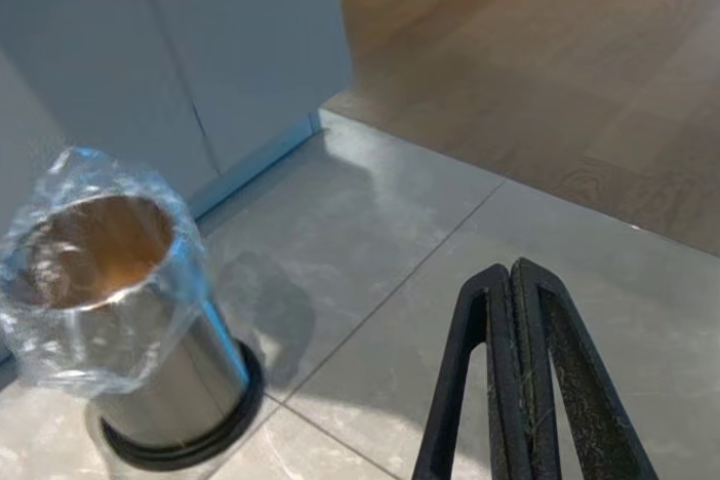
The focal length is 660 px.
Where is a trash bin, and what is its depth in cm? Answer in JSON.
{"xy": [116, 340], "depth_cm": 67.6}
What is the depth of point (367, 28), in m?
1.618
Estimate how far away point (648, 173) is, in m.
1.219
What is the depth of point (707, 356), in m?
0.939
